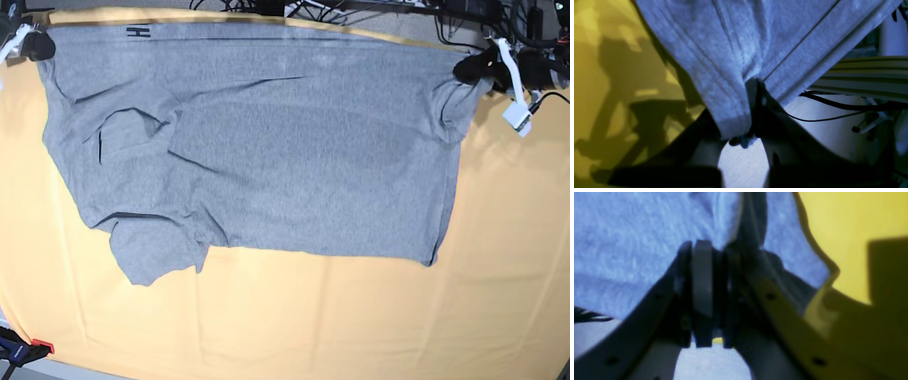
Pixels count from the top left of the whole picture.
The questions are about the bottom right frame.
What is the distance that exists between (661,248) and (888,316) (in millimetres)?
119

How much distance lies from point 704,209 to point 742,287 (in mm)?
52

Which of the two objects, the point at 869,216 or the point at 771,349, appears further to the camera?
the point at 869,216

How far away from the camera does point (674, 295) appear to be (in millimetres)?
87

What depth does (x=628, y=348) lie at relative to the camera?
0.060m

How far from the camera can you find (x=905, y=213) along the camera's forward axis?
11.5cm

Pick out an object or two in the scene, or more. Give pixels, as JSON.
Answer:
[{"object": "cloth", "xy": [577, 208]}]

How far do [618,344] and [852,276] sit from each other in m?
0.109

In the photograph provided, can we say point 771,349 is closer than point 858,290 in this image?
Yes

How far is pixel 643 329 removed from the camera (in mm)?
68

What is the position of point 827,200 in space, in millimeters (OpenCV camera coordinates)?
(40, -40, 120)

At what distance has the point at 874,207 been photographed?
11.7cm

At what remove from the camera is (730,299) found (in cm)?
9.4

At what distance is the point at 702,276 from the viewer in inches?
3.66

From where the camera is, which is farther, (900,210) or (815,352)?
(900,210)

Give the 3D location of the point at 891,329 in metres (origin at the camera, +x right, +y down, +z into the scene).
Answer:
(0.072, 0.021, 0.132)

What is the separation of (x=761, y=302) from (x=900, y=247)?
0.078m

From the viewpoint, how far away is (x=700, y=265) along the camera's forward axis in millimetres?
94
